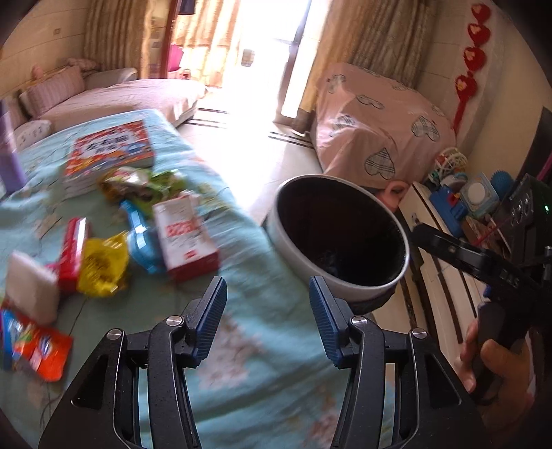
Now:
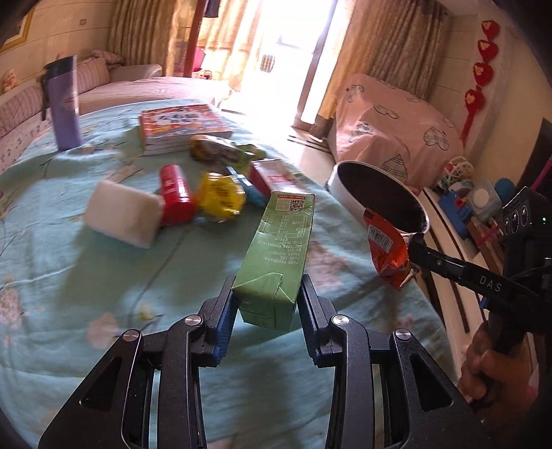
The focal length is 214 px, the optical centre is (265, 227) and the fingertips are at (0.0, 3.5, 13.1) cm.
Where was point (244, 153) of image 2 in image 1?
[155, 188]
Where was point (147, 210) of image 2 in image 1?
[41, 289]
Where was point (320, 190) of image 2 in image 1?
[248, 230]
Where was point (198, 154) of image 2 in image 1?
[109, 195]
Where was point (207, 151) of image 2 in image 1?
[116, 191]
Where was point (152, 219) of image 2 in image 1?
[47, 296]
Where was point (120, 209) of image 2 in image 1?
[24, 286]
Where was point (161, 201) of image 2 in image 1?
[54, 275]
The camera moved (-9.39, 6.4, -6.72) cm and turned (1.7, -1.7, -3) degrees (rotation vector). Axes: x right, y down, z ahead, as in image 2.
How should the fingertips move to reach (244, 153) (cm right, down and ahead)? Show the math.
Match in image 1: (155, 188)
Lens distortion: too large to triangulate
Estimated depth ≈ 30.8 cm
Right of the camera ≈ -3.3 cm
Down from the camera ≈ -11.2 cm
Offset = (right, down, depth) − fingertips = (-3.3, -11.2, 30.8) − (0.0, 3.5, 13.1) = (-3.3, -14.7, 17.7) cm
Between the fingers? no
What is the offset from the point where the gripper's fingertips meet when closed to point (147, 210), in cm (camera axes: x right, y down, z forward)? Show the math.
Match in image 1: (41, 289)
Lens distortion: too large to triangulate
Estimated depth ≈ 17.1 cm
Right of the camera ≈ -10.6 cm
Down from the camera ≈ -1.5 cm
Offset = (right, down, depth) − fingertips = (-10.6, -1.5, 17.1) − (0.0, 3.5, 13.1) = (-10.6, -5.0, 4.0) cm
Between the fingers? no
